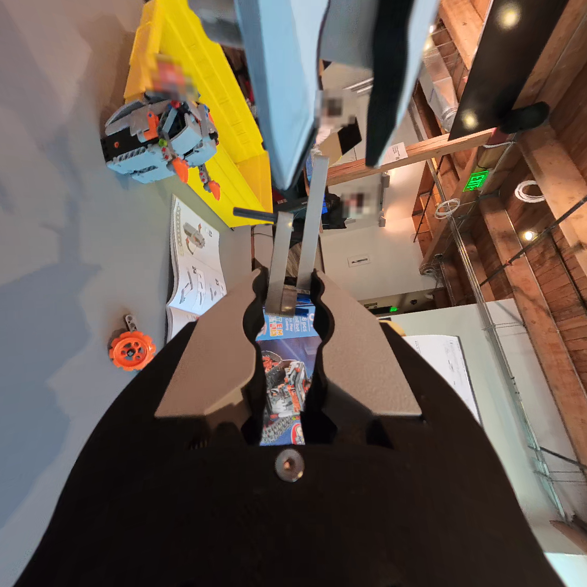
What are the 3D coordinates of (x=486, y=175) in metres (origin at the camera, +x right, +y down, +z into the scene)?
(2.789, -1.707, 3.558)

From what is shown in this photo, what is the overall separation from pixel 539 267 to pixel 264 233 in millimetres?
4445

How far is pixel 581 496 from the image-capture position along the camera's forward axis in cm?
318.1

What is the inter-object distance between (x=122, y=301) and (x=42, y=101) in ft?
0.65

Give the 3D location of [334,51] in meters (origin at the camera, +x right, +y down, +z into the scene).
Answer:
(0.020, -0.119, 0.121)

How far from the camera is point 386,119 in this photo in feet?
0.37

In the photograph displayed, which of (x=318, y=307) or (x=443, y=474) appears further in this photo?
(x=318, y=307)

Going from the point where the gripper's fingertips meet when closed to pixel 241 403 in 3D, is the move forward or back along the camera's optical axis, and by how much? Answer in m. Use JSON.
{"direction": "back", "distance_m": 0.085}

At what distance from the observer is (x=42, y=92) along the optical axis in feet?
0.76

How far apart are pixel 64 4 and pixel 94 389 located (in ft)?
1.34

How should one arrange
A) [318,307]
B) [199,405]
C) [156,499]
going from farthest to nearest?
[318,307] → [199,405] → [156,499]

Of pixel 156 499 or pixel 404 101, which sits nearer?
pixel 156 499

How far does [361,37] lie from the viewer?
0.359 ft

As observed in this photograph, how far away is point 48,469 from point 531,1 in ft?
12.02

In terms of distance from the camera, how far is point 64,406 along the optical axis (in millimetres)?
205

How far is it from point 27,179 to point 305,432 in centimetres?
45.0

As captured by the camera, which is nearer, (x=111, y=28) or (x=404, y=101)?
(x=404, y=101)

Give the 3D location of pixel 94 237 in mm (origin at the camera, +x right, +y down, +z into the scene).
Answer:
(-205, -58, 253)

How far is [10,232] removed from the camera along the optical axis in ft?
0.63

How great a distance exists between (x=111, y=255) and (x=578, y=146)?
4265 millimetres

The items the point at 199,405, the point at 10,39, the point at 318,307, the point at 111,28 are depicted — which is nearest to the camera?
the point at 199,405

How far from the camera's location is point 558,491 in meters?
3.26

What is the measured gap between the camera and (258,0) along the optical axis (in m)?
0.06

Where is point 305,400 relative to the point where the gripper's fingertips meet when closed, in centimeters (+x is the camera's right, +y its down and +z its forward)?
(2.1, 19.5, 26.3)

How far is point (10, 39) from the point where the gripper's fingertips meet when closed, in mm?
324

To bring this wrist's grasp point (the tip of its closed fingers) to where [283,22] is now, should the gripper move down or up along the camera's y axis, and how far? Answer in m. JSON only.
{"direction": "up", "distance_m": 0.058}

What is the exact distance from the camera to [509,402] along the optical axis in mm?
3706
